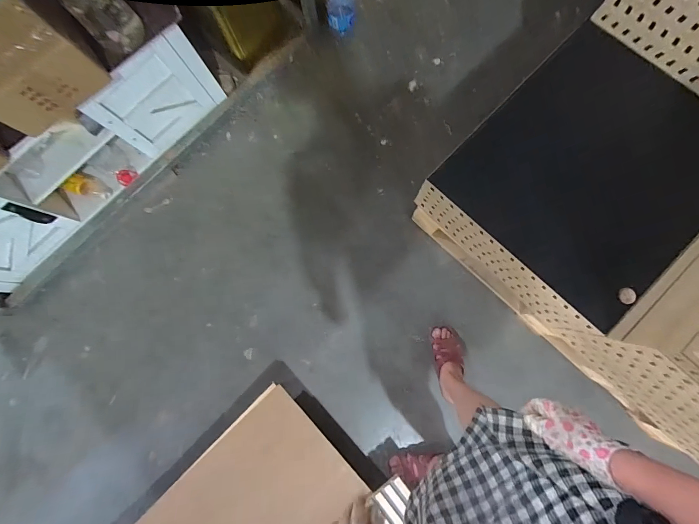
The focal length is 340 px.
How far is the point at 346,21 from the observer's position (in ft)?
3.709

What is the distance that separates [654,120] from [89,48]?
1.280 m

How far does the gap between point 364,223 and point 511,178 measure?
0.459 meters

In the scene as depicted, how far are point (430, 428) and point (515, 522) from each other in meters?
0.614

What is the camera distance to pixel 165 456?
41.79 inches

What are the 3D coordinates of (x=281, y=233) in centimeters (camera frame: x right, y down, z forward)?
(-23.7, -10.0, 117.4)

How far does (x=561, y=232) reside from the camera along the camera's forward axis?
82.0 cm

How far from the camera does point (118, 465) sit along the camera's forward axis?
1145 millimetres

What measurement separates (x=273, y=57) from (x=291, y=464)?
4.312 feet

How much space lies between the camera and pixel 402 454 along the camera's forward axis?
1017mm

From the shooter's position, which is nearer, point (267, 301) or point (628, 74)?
point (628, 74)

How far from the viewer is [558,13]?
114.9 centimetres

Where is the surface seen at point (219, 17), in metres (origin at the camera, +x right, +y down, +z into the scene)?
(-0.381, -0.719, 0.987)

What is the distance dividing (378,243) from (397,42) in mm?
715

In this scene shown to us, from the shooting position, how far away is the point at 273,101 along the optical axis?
1191 mm

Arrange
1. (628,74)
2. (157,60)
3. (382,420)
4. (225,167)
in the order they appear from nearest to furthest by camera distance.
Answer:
1. (628,74)
2. (157,60)
3. (382,420)
4. (225,167)

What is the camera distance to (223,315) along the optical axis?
3.761 ft

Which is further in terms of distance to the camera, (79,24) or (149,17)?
(149,17)

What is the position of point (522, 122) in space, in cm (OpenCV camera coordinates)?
(42.1, -33.9, 81.8)

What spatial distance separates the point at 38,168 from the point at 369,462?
1.237 metres

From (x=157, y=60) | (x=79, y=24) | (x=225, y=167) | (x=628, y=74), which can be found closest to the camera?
(x=79, y=24)

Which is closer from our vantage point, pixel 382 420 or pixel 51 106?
pixel 51 106

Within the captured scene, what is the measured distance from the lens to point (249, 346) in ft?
3.647
